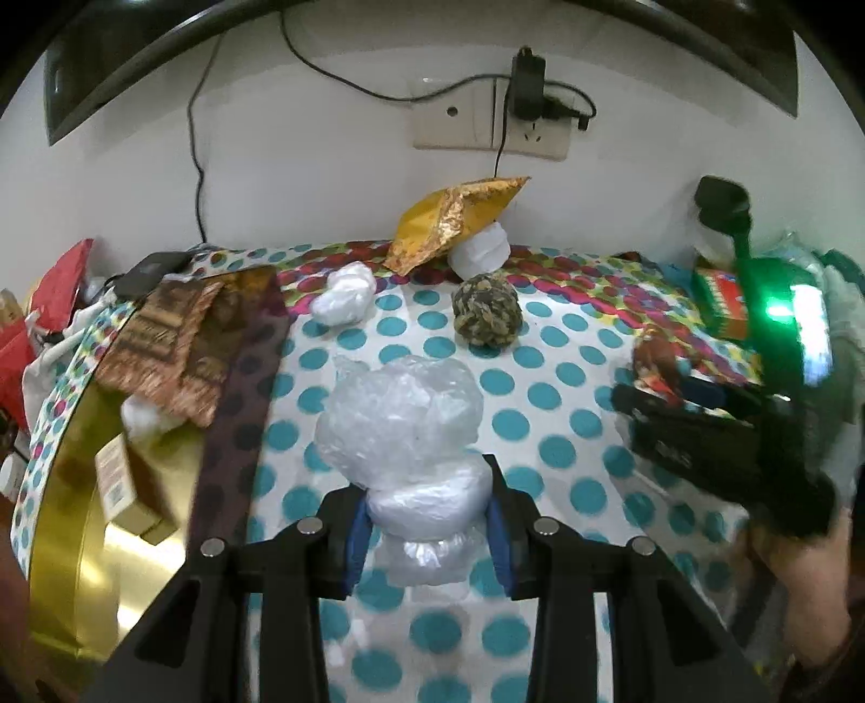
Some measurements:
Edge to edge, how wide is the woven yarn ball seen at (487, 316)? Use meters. About 0.048 meters.
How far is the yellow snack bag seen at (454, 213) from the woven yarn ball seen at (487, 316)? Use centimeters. Straight line: 9.2 centimeters.
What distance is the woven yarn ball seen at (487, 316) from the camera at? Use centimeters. It's 22.1 centimeters away.
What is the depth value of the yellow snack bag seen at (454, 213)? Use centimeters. 24.1 centimeters, roughly.
